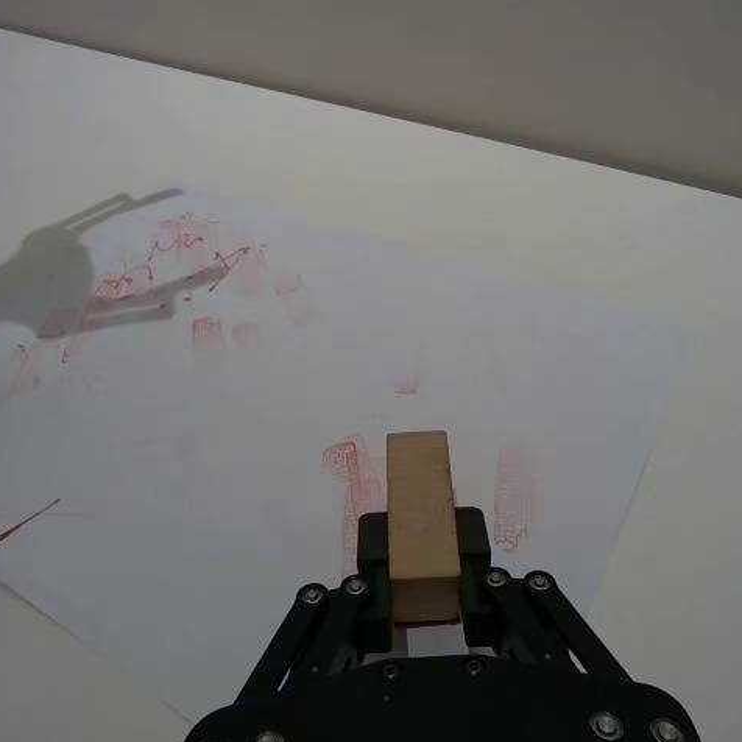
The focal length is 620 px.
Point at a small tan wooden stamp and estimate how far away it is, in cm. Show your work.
Position in the image: (421, 496)
Edges: (417, 433), (427, 626)
Size in the image = √((427 − 417)² + (626 − 433)²) = 193 px
Actual size ≈ 5.2 cm
Depth = focal length × actual size / size in the image = 620 × 5.2 / 193 = 16.7 cm
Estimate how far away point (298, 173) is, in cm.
33.8
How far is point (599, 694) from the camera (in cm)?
10.3
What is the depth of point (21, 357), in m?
0.262
